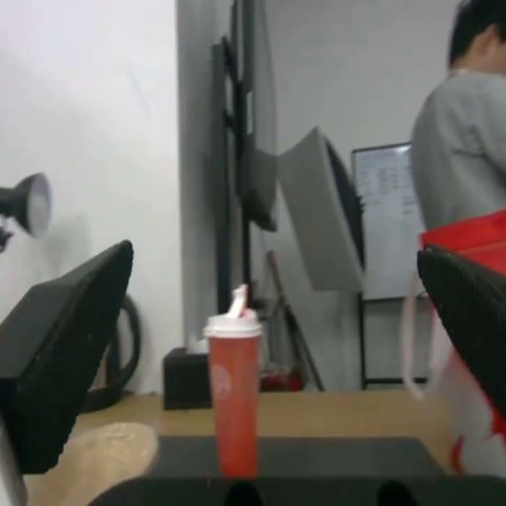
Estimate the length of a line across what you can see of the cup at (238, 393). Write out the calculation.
Real size ≈ 6.8 cm
Opposite edges: (211, 393), (258, 393)
Size in the image = 258 - 211 = 47 px
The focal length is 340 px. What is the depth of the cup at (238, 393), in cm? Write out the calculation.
Depth = focal length · real size / size in the image = 340 · 6.8 / 47 = 49.2 cm
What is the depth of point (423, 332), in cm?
292.7
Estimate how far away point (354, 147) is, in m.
3.048
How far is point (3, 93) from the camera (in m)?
1.043
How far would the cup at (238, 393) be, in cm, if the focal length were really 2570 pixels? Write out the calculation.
Depth = focal length · real size / size in the image = 2570 · 6.8 / 47 = 371.8 cm
